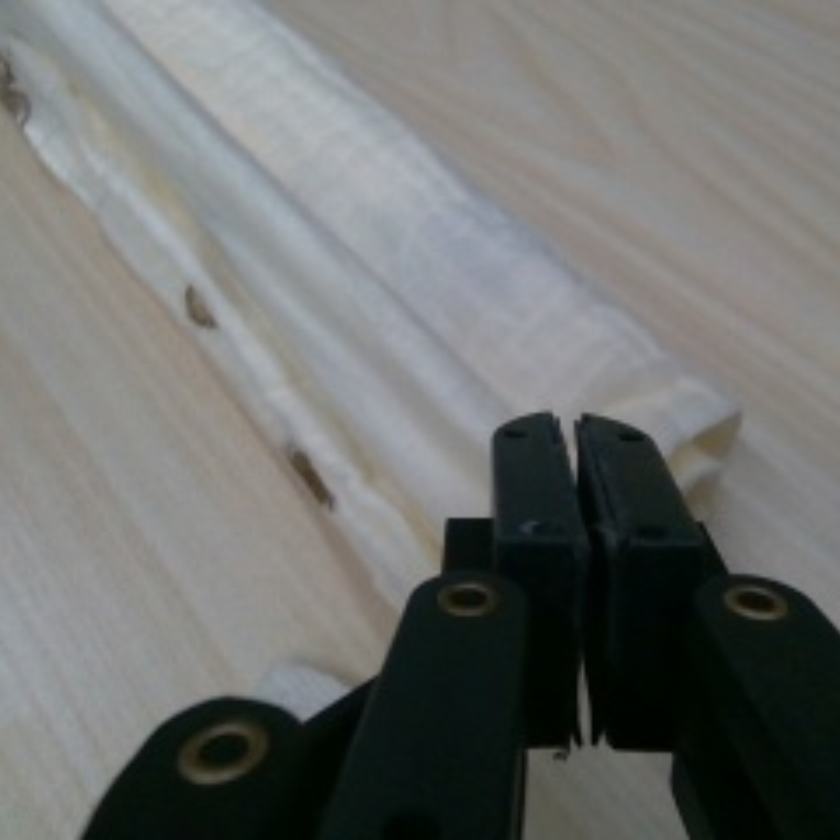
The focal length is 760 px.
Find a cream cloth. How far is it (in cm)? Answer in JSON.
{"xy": [411, 323], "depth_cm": 12.9}
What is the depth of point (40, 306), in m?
0.164
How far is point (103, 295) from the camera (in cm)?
16.5
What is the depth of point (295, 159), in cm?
16.4
